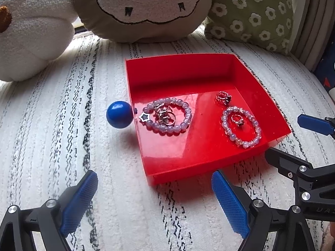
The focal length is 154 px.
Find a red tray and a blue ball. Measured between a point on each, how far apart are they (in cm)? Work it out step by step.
Red tray: at (178, 73), depth ≈ 24.8 cm
Blue ball: at (119, 114), depth ≈ 17.5 cm
Gap in the image plane ≈ 11.3 cm
Depth gap = 24.8 - 17.5 = 7.3 cm
Distance = √(gap in the image plane² + depth gap²) = √(11.3² + 7.3²) = 13.5 cm
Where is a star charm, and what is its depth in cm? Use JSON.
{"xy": [144, 117], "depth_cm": 21.8}
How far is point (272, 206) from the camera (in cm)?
14.4
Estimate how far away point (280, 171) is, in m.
0.095
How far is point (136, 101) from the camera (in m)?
0.238
